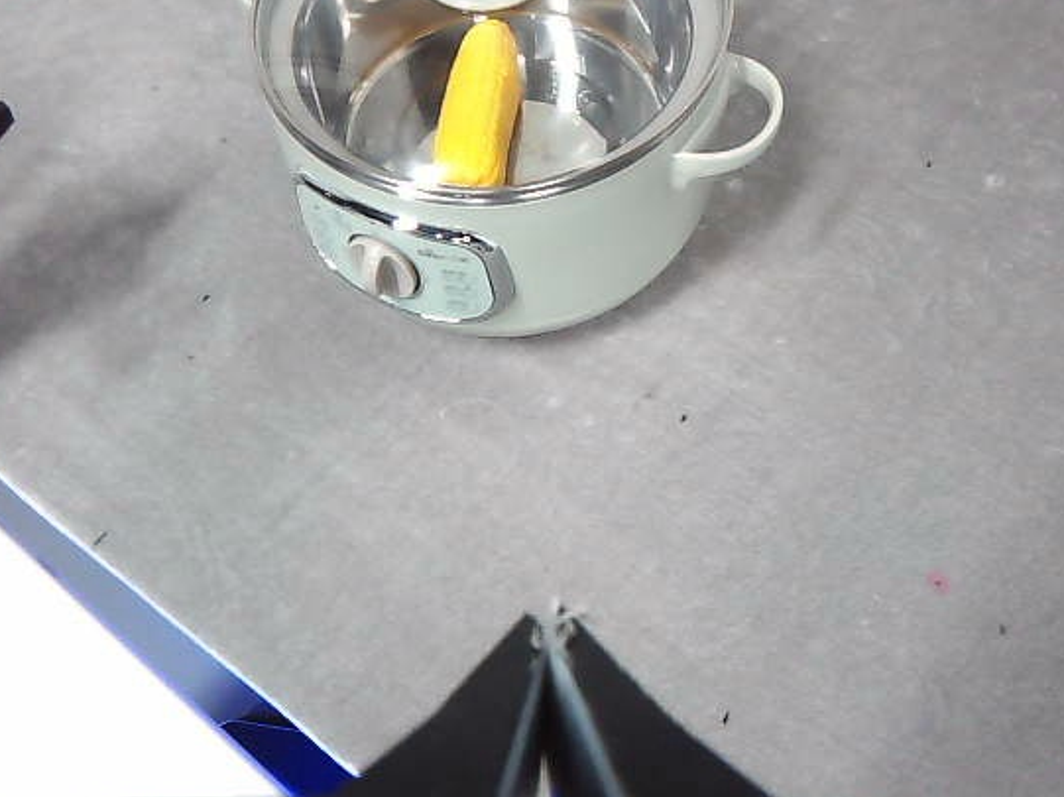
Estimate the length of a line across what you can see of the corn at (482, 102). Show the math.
Physical span ≈ 4.3 cm
Endpoints: (446, 96), (519, 110)
Apparent span = √((519 - 446)² + (110 - 96)²) = 74 px
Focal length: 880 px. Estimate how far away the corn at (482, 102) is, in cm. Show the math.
Depth = focal length × physical span / apparent span = 880 × 4.3 / 74 = 51.1 cm
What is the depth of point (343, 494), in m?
0.493
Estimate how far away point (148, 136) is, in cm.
59.6
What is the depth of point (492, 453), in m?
0.500
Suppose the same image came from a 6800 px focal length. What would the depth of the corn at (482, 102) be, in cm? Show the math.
Depth = focal length × physical span / apparent span = 6800 × 4.3 / 74 = 395.1 cm
